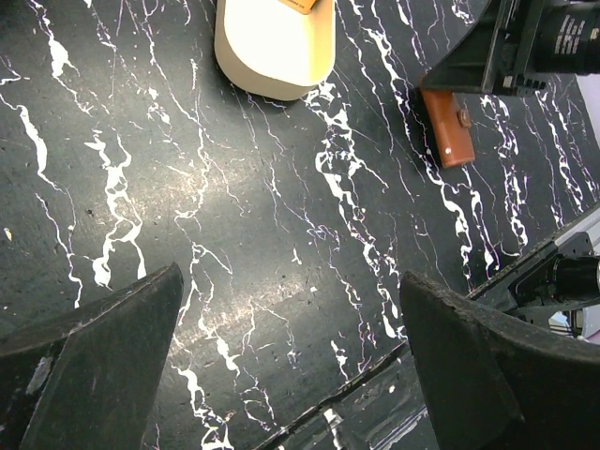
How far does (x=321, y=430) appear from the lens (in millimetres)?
336

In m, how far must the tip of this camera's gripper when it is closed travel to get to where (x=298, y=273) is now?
0.191

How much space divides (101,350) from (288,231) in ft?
0.836

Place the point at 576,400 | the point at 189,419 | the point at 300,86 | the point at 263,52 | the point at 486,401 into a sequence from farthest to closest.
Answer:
the point at 263,52
the point at 300,86
the point at 189,419
the point at 486,401
the point at 576,400

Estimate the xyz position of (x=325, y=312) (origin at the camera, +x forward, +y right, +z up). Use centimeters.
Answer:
(34.7, 3.1, -8.0)

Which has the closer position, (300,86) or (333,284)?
(300,86)

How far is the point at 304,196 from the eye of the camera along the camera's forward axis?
349mm

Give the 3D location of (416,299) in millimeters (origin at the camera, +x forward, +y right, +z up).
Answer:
(128, 43, -25)

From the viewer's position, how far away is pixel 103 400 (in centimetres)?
9.0

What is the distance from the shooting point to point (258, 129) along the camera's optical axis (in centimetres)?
33.6

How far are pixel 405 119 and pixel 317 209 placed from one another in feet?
0.532

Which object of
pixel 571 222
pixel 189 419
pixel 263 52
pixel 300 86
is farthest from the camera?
pixel 571 222

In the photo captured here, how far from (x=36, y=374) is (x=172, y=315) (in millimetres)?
72

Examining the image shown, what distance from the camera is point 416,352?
0.128 metres

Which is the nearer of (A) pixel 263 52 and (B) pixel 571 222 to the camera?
(A) pixel 263 52

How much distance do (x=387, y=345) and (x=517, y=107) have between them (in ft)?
1.294

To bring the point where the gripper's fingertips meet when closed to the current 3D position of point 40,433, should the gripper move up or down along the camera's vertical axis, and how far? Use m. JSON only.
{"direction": "down", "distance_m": 0.021}

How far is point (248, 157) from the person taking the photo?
0.329 meters

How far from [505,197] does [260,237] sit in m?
0.354

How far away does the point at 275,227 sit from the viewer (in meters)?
0.333

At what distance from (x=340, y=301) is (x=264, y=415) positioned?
12.2cm

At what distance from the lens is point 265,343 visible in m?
0.318

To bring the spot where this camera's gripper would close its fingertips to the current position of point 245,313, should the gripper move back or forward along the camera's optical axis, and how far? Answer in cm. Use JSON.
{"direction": "forward", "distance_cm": 16.3}

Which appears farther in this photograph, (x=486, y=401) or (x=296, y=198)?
(x=296, y=198)

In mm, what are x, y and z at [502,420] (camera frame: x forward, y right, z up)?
(75, 43, -40)

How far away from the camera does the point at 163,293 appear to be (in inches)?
5.05

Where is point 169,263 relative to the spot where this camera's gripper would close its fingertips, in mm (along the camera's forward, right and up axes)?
(140, -96, -10)
